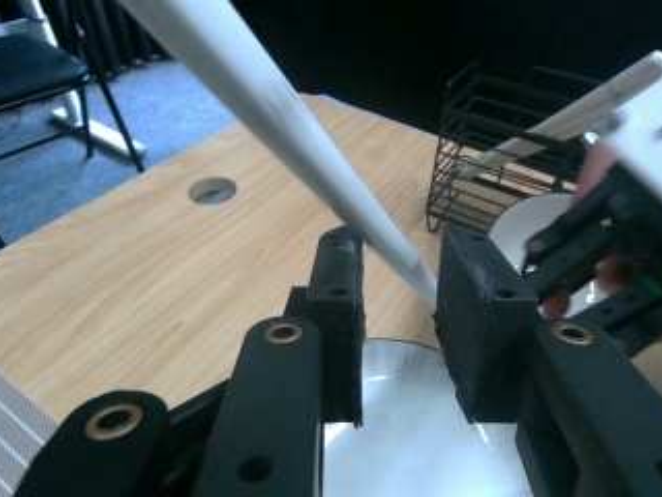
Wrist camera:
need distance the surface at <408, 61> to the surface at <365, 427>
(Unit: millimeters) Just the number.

1321

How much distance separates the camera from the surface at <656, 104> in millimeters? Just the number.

148

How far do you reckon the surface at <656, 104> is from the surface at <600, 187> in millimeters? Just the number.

45

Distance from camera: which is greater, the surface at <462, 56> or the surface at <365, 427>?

surface at <462, 56>

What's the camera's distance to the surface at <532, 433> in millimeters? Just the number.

69

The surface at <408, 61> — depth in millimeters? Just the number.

1382

